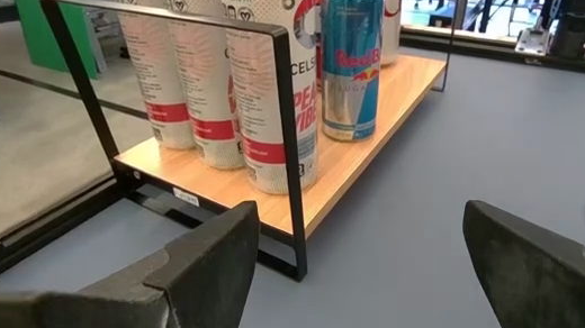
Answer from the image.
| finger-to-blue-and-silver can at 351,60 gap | 219 mm. |
